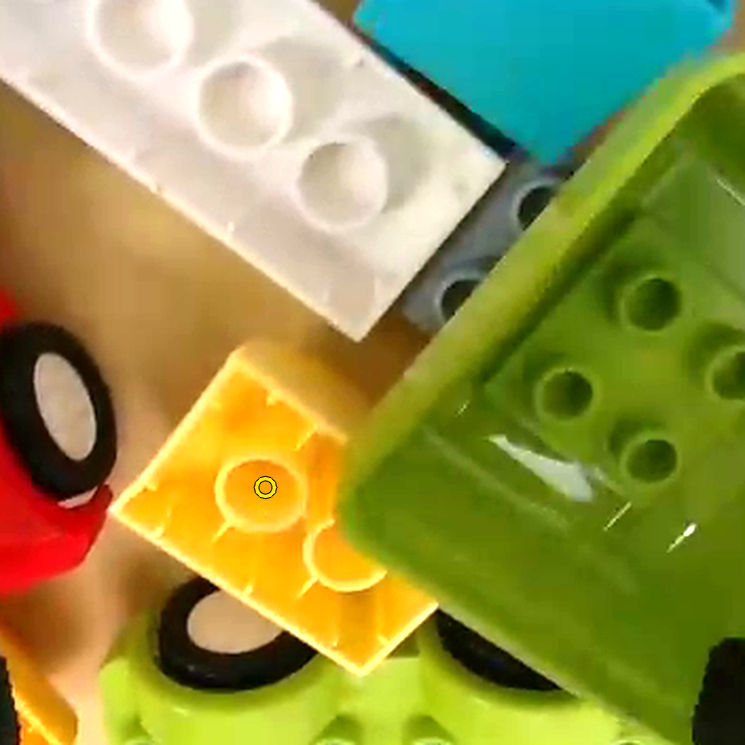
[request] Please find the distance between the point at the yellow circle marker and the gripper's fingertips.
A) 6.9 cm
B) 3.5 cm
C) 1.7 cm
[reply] B
